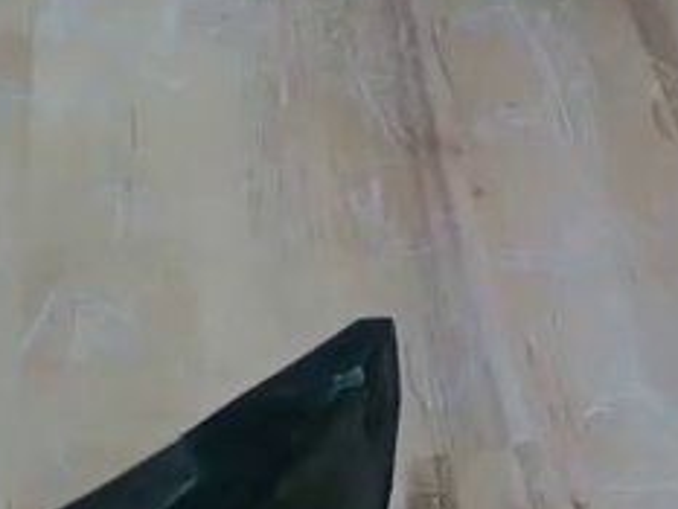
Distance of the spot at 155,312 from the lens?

27cm.

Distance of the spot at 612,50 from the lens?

35cm.

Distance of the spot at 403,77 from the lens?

33cm.

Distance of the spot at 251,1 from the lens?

34cm.

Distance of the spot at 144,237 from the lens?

28cm.

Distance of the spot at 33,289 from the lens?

27cm.

